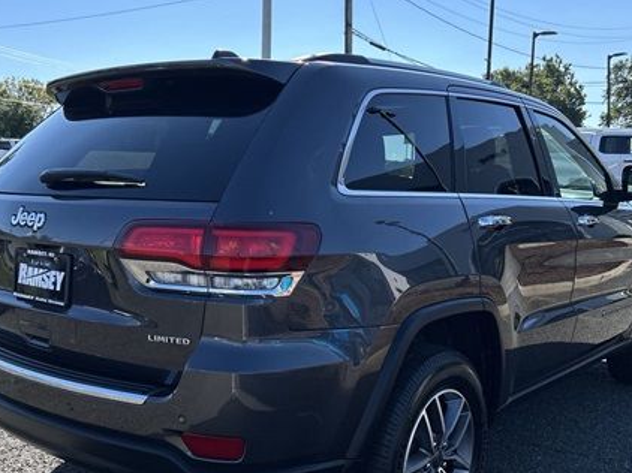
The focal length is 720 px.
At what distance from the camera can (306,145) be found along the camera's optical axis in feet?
7.75

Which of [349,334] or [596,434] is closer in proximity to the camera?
[349,334]

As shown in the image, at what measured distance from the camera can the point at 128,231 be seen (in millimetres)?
2223

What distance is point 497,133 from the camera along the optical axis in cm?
350

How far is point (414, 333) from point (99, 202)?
1156mm

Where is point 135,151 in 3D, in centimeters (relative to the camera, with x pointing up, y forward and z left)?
(30, 254, 64)

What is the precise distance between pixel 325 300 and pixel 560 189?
2.18 m

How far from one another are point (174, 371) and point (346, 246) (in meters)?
0.67

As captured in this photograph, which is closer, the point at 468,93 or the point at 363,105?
the point at 363,105

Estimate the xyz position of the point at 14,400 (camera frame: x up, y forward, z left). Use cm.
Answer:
(-59, 252, 110)

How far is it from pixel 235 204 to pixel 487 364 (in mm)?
1560

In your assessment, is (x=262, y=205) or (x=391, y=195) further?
(x=391, y=195)

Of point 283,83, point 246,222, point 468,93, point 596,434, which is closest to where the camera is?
point 246,222

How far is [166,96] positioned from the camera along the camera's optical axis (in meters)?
2.67

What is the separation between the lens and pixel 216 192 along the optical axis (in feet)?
7.24

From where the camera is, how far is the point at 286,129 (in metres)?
2.36

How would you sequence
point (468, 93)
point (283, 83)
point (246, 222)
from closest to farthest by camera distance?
point (246, 222)
point (283, 83)
point (468, 93)

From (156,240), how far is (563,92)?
78356 millimetres

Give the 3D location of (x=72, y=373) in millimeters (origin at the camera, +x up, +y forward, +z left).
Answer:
(-465, 2370, 827)

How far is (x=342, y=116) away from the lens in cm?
255

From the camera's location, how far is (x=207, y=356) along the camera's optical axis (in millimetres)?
2076

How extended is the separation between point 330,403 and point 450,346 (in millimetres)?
933

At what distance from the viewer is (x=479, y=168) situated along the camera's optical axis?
3.21 m
